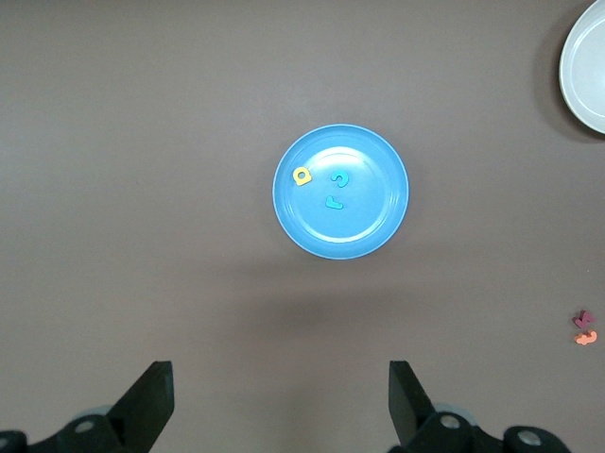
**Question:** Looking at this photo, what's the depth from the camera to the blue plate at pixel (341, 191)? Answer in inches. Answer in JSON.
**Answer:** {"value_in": 21.7}

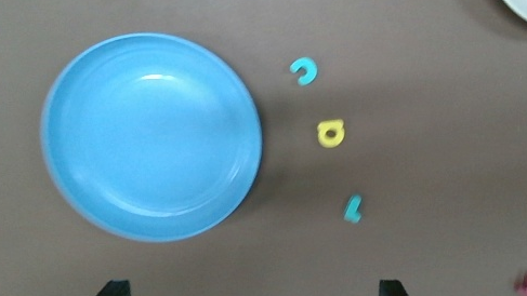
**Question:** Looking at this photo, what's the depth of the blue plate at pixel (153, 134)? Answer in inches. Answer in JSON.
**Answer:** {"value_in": 15.7}

